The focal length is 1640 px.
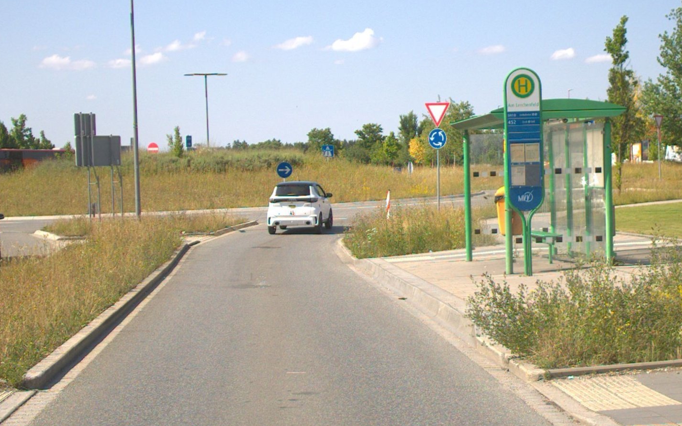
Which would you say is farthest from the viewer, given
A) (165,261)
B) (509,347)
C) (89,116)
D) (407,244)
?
(89,116)

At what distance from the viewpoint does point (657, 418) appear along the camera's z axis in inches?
406

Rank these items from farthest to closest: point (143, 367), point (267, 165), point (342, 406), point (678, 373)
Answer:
1. point (267, 165)
2. point (143, 367)
3. point (678, 373)
4. point (342, 406)

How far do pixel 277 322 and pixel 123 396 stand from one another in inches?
272

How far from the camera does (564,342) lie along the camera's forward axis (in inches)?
517

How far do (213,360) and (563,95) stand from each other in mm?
9921

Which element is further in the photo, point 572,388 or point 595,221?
point 595,221

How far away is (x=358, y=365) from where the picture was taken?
565 inches

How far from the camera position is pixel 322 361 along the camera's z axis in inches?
578

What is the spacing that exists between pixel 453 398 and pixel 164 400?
6.95ft

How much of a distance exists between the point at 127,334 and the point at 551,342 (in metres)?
6.04

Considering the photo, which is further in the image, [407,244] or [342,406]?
[407,244]

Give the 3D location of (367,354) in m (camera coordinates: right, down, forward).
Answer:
(0.25, 1.32, 15.33)

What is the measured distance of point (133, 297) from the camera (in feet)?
72.0

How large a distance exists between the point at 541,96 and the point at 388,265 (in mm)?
7896

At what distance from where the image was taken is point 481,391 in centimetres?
1227

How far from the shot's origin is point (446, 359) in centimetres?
1479

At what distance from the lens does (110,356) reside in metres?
15.3

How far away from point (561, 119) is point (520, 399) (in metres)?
12.4

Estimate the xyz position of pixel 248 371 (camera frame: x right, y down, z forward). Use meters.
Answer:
(-0.79, 1.34, 13.91)

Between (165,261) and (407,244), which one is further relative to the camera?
(407,244)

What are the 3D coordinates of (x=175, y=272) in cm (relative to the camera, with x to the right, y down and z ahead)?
(-298, 106, 2953)

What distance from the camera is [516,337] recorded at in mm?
13481
